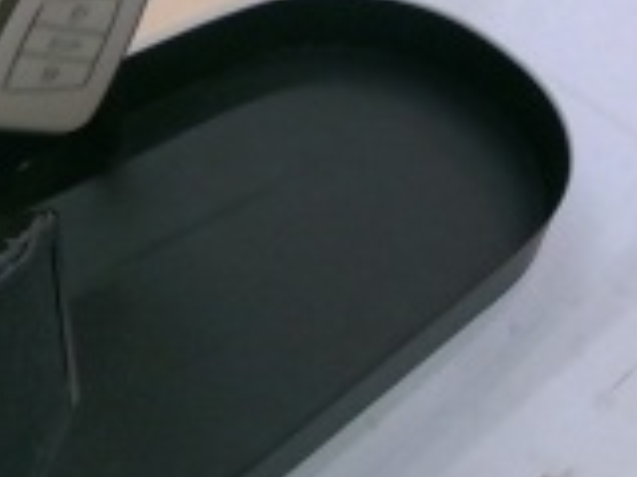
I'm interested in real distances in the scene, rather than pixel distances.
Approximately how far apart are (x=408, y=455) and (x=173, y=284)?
97mm

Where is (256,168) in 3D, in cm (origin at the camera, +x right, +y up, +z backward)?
(-2.3, 2.7, -33.5)

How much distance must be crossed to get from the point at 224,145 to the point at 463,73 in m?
0.113

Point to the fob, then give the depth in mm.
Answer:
(61, 33), 236 mm

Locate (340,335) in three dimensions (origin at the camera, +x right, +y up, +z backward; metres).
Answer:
(0.008, -0.033, -0.292)

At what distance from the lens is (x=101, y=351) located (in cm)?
27.9

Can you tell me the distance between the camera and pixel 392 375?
0.272 meters

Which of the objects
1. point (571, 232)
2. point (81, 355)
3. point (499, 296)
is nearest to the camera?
point (81, 355)

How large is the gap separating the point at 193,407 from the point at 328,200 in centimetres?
9.9

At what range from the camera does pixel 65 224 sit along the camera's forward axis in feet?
1.009

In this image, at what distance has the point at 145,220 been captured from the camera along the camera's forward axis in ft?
1.026

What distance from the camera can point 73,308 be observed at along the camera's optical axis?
28.7 cm

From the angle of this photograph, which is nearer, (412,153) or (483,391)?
(483,391)

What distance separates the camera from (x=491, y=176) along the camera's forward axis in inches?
13.71

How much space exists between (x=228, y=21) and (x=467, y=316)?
0.154m

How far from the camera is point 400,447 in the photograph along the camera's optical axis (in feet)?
0.890

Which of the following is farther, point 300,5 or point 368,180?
point 300,5

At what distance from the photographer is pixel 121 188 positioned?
32.0cm

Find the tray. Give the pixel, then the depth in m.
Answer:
(320, 268), 0.309 m
